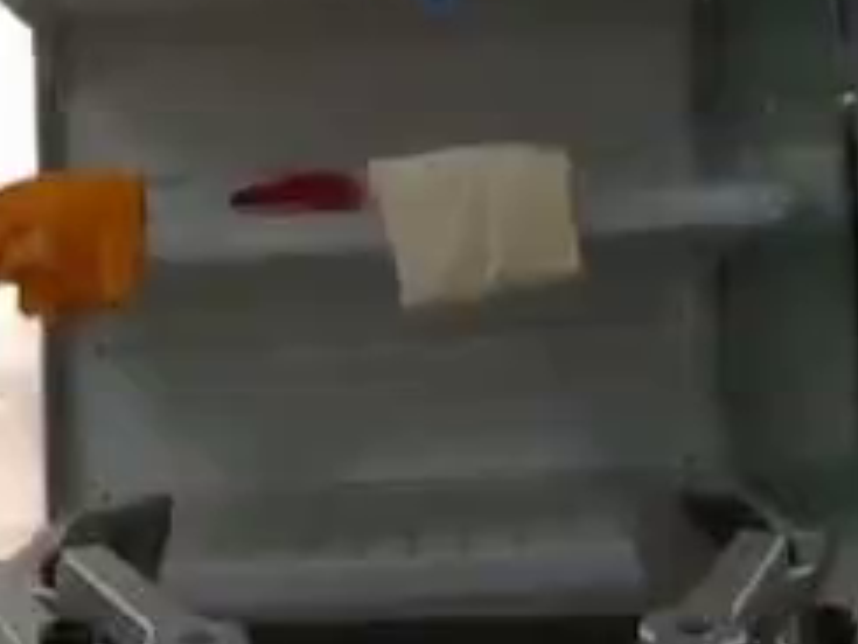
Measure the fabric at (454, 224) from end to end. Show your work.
True size ≈ 19.4 cm
Opposite edges: (387, 236), (574, 205)
Size in pixels = √((574 − 387)² + (236 − 205)²) = 190 px
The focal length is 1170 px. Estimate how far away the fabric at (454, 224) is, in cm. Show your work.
Distance from the camera = focal length × true size ÷ size in pixels = 1170 × 19.4 ÷ 190 = 119.5 cm
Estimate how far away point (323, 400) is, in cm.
157.0
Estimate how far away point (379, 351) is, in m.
1.565
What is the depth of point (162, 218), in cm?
125.8
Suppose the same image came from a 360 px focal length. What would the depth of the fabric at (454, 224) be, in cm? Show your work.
Distance from the camera = focal length × true size ÷ size in pixels = 360 × 19.4 ÷ 190 = 36.8 cm
